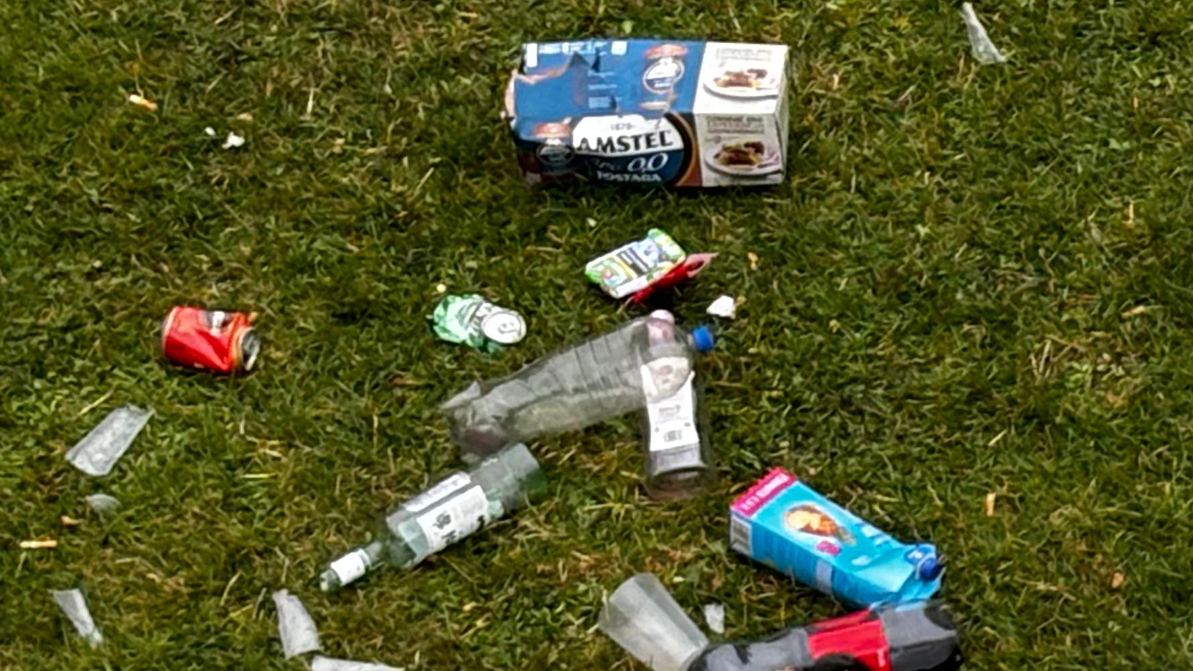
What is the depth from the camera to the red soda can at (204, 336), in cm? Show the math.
Edges: (162, 336), (259, 345)
True size across the view ~ 21.2 cm
Apparent size = sqrt((259 - 162)**2 + (345 - 336)**2) = 97 px
Focal length ~ 2290 px
Depth = focal length * true size / apparent size = 2290 * 21.2 / 97 = 500.5 cm
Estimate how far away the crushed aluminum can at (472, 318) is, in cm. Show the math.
Edges: (432, 311), (526, 336)
True size across the view ~ 21.4 cm
Apparent size = sqrt((526 - 432)**2 + (336 - 311)**2) = 97 px
Depth = focal length * true size / apparent size = 2290 * 21.4 / 97 = 505.2 cm
